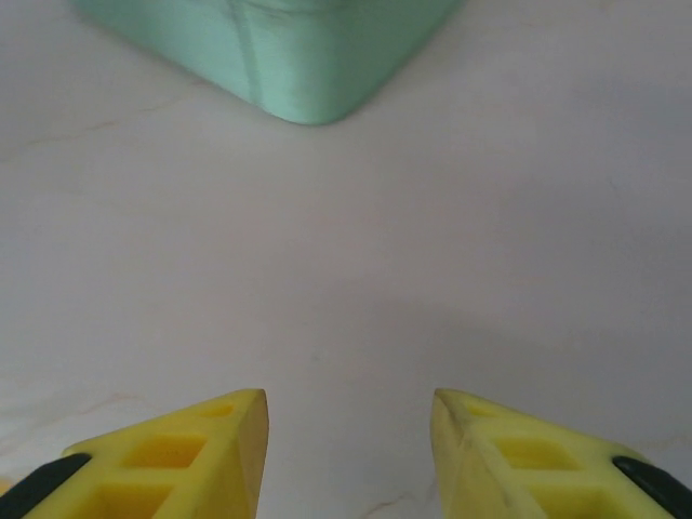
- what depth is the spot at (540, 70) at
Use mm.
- 277 mm
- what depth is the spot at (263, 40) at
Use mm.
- 208 mm
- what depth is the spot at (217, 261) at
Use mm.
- 213 mm
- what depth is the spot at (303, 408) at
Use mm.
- 182 mm
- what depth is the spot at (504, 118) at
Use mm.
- 258 mm
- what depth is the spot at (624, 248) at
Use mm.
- 218 mm
